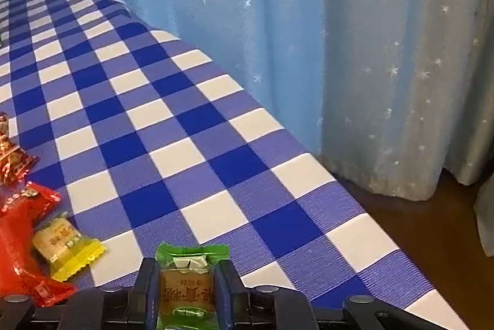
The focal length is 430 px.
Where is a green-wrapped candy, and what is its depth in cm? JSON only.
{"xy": [191, 290], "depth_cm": 13.0}
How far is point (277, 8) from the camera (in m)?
0.852
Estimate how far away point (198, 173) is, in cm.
25.7
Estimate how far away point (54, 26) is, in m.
0.476
